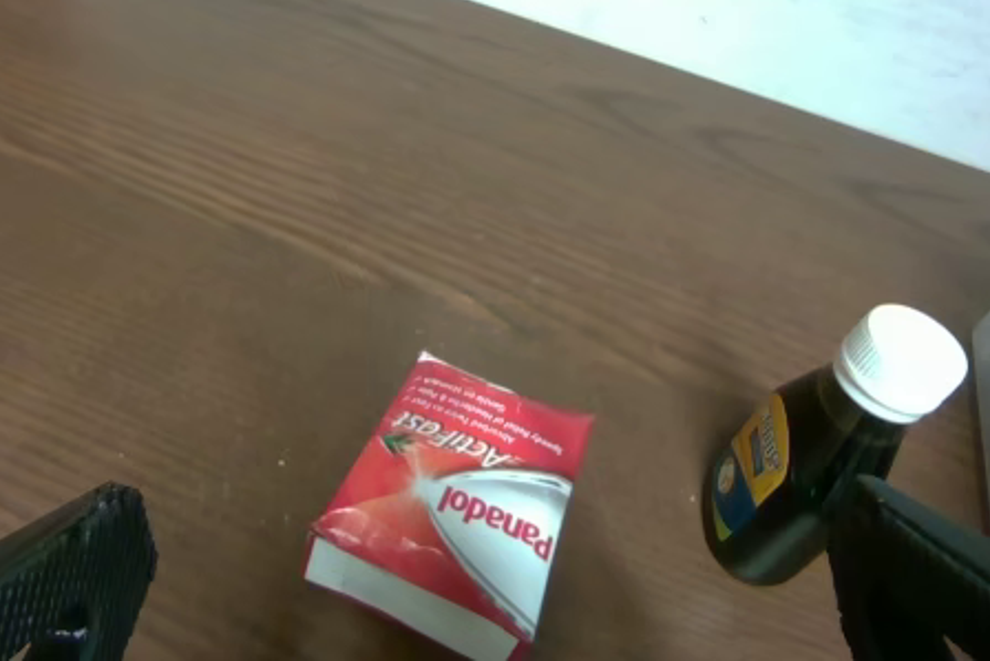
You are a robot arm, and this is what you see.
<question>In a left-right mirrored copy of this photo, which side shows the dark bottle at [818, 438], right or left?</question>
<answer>left</answer>
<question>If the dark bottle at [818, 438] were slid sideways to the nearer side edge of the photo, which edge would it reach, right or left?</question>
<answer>right</answer>
